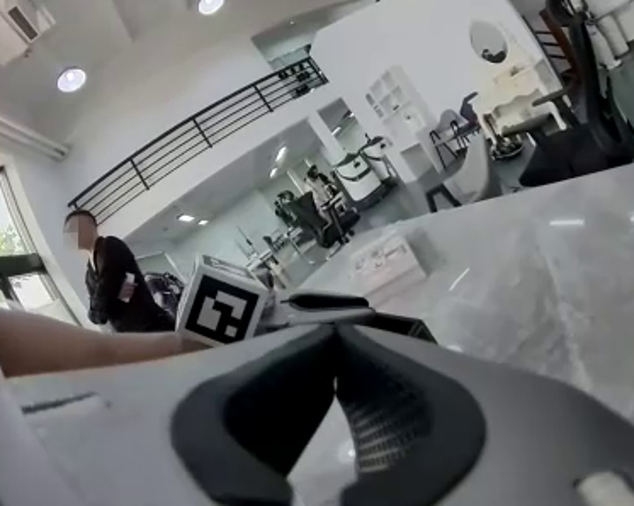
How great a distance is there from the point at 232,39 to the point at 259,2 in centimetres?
141.0

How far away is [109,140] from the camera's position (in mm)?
4306

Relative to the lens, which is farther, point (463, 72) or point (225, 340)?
point (463, 72)

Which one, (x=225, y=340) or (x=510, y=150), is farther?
(x=510, y=150)

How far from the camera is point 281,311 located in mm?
270

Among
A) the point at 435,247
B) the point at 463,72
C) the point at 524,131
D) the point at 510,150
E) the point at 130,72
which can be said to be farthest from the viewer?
the point at 130,72

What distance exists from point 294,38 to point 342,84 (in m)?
2.65

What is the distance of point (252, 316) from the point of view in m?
0.22

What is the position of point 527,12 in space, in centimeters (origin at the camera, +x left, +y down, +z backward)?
(-373.5, -404.1, -235.7)

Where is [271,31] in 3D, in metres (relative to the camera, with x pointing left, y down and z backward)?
(1.281, -5.479, -4.900)

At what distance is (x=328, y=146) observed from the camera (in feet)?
17.47

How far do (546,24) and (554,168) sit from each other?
157.66 inches

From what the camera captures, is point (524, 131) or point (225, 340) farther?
point (524, 131)

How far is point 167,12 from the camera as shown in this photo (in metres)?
3.87

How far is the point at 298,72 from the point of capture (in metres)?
5.18

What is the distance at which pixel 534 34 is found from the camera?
165.0 cm

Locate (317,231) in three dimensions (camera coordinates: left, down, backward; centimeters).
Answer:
(0.2, -26.0, -318.2)

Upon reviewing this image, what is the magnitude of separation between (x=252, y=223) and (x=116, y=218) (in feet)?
11.87

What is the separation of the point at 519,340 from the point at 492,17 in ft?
12.18

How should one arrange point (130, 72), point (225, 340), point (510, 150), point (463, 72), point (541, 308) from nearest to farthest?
point (225, 340)
point (541, 308)
point (510, 150)
point (463, 72)
point (130, 72)

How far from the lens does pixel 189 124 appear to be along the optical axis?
4701mm

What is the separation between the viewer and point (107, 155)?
4345 millimetres

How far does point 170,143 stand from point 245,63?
2491 mm
